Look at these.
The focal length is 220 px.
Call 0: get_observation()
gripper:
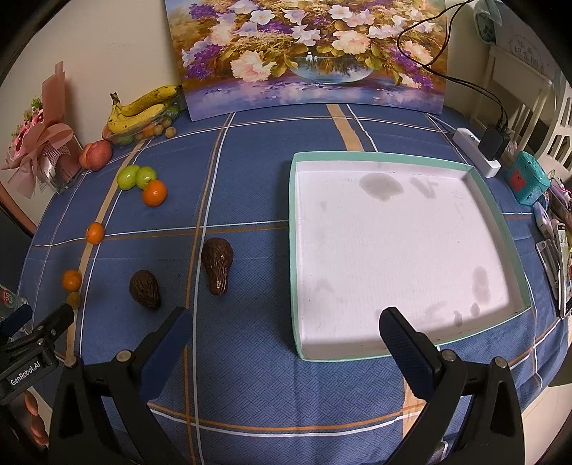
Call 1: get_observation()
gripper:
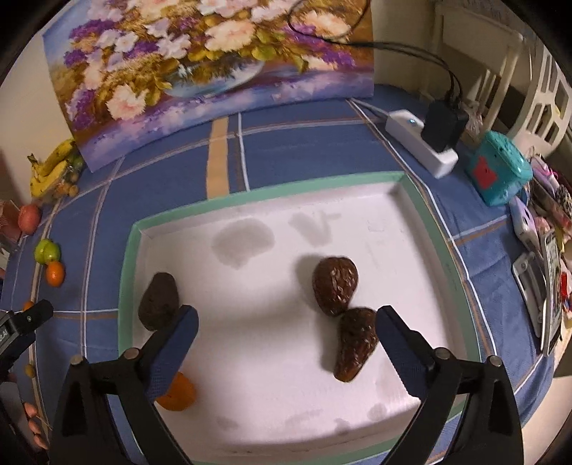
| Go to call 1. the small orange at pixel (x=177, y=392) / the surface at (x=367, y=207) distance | 24.1 centimeters |
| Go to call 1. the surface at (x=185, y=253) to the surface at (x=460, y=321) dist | 26.8 centimeters |
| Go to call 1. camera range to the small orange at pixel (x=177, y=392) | 12.4 centimeters |
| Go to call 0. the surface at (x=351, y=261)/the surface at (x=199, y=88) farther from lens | the surface at (x=199, y=88) |
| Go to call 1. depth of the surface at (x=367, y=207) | 21.4 centimeters |
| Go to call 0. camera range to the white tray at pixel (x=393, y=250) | 21.5 centimeters |
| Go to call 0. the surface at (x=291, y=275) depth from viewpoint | 18.5 centimeters |
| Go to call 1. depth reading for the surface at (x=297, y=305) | 17.6 centimeters |
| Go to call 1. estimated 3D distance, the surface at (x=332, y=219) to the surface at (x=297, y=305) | 9.0 centimeters |
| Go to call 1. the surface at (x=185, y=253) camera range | 20.5 centimeters |
